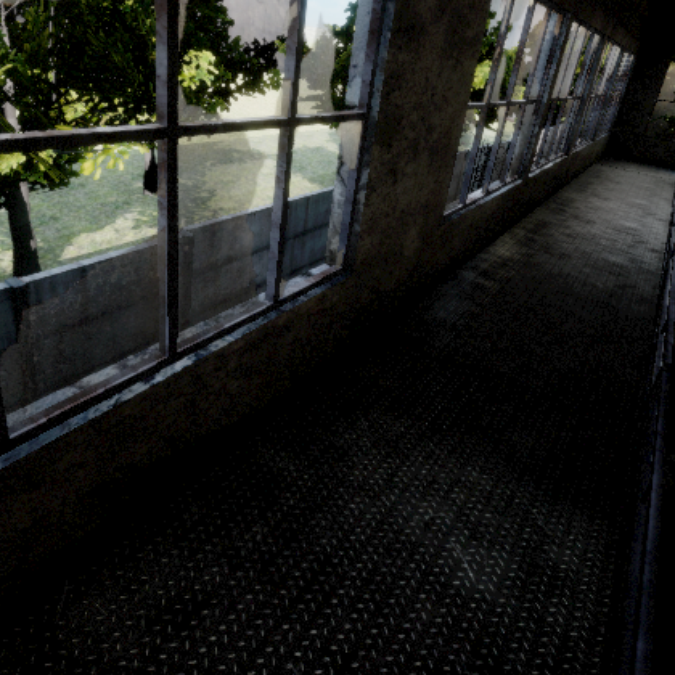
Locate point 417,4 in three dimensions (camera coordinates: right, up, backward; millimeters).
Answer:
(591, 2478, -3514)

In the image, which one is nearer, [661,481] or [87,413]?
[87,413]

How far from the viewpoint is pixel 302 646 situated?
9.09 ft

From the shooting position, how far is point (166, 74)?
7.07ft

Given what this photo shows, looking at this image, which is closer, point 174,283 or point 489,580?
point 174,283

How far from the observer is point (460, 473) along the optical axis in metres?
3.90

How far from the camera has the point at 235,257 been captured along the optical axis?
1045 cm

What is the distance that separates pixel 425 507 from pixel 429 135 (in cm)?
318

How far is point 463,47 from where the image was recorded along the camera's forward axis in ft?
14.7

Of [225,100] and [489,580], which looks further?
[225,100]

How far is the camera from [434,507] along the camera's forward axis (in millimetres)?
3607

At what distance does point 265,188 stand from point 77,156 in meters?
12.2

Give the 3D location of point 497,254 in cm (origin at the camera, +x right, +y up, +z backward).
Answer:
(250, 133, -792)

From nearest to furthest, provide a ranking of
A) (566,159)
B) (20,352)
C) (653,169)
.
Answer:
1. (20,352)
2. (566,159)
3. (653,169)

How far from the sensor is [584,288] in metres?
7.21

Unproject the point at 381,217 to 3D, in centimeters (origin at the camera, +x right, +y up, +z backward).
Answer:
(39, 107, -443)

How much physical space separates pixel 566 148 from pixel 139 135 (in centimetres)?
1187

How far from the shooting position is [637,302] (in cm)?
701

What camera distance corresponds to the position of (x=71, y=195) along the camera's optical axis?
20.3 metres

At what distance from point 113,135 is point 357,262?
2561 millimetres

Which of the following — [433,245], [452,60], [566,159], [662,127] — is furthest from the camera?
[662,127]

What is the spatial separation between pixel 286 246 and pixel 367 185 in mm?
8081

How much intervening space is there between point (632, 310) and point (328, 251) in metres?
4.61
